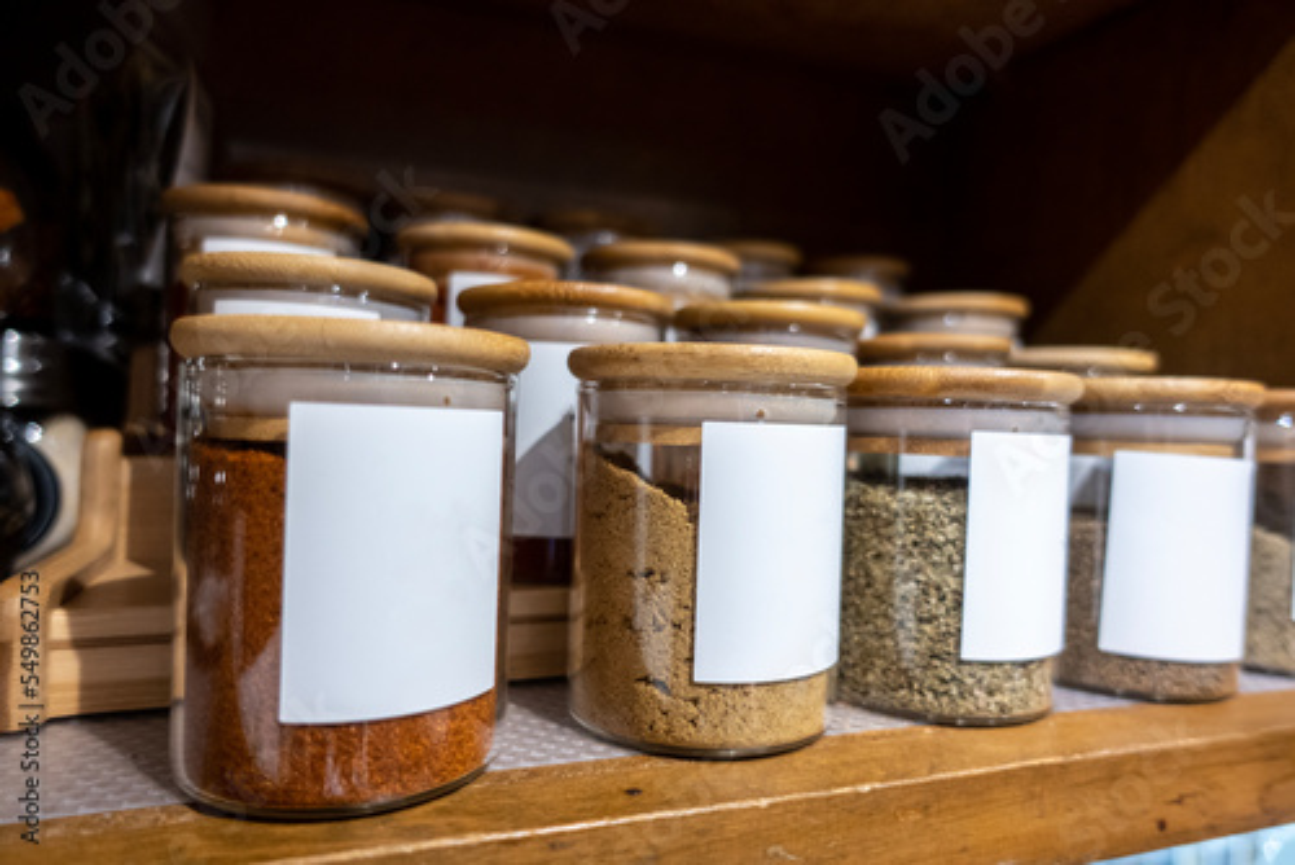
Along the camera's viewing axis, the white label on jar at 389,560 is 26.2 centimetres out.
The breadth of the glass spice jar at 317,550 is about 6.2 centimetres.
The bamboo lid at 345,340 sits 25.6 centimetres from the camera.
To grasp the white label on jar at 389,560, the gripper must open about 4.1 centimetres.
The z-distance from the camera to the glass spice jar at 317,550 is 25.6 centimetres.
